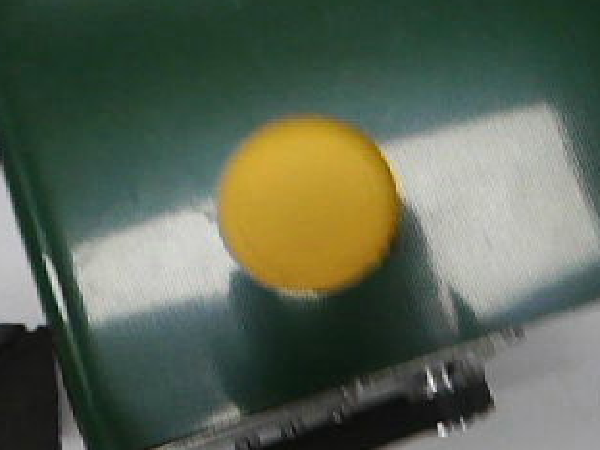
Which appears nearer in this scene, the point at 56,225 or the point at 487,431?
the point at 56,225

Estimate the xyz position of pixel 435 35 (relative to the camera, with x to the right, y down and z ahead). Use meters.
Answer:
(0.039, -0.055, 0.268)

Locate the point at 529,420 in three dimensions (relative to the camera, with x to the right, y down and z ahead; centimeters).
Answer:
(8.1, 6.9, 33.7)

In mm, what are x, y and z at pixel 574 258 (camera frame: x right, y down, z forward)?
(77, 9, 265)

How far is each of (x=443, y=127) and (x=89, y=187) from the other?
103 mm

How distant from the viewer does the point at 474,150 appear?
0.267 meters

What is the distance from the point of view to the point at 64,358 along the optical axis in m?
0.276

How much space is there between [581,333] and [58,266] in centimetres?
18.1

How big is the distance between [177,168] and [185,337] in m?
0.048

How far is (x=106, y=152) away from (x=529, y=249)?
124 mm

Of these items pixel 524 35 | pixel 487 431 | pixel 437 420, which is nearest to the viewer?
pixel 524 35

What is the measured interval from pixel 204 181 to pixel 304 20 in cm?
5.5

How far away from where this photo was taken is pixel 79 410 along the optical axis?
0.276 meters

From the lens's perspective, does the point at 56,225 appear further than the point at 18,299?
No

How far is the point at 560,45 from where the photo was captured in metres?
0.265

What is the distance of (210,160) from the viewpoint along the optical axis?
0.894 ft

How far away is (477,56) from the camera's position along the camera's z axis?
267 millimetres

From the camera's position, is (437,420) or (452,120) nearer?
(452,120)

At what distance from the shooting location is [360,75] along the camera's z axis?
0.269 meters

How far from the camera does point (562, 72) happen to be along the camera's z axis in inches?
10.44

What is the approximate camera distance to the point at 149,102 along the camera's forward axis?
0.273 m

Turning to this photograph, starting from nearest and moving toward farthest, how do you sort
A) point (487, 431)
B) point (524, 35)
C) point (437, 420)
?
point (524, 35) < point (437, 420) < point (487, 431)

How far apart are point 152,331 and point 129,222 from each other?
0.105 feet
